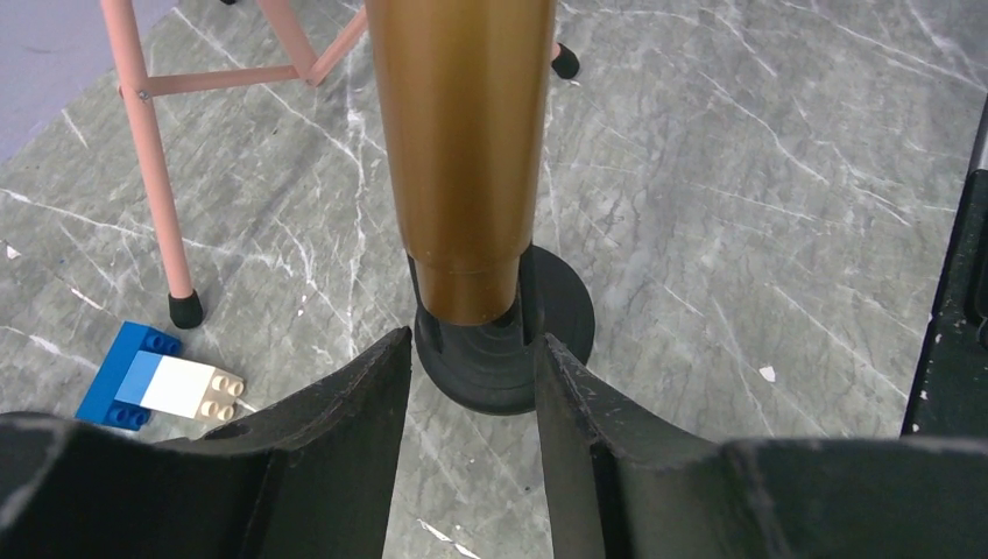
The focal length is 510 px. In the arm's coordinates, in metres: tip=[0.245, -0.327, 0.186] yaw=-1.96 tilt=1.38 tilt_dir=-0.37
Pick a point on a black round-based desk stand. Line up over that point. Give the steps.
Black round-based desk stand: at (565, 315)
Spot straight below the gripper: (472, 341)
Offset right in the image ≈ 0.034 m
Offset up in the image ≈ 0.077 m
Image right, in the arm's axes = (cos(yaw), sin(yaw)) = (cos(-1.96), sin(-1.96)) = (-0.379, -0.925)
Image up, in the arm's axes = (-sin(yaw), cos(yaw)) = (0.925, -0.379)
Move = offset right · image right + offset up · image up = 0.034 · (-0.379, -0.925) + 0.077 · (0.925, -0.379) = (0.058, -0.061) m
Goal = tip + move = (0.245, -0.327) + (0.058, -0.061) = (0.303, -0.388) m
Length of the move = √(0.058² + (-0.061)²) = 0.084 m
Lined up before the move (within 0.02 m)? 0.084 ≥ 0.02, so no
